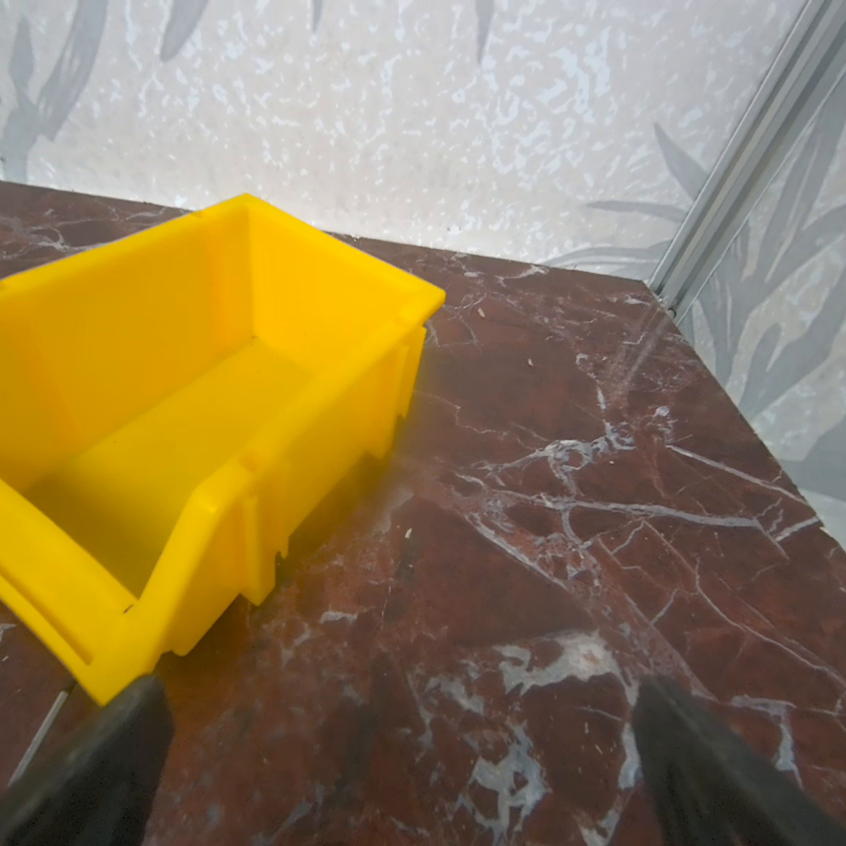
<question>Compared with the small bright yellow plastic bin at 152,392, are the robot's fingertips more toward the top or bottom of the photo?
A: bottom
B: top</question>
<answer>A</answer>
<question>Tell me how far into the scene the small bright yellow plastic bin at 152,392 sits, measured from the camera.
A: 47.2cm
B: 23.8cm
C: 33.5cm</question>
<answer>B</answer>
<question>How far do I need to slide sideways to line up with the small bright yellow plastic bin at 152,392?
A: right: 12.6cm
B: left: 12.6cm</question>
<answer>B</answer>
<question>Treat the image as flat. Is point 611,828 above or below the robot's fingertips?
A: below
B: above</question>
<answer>A</answer>
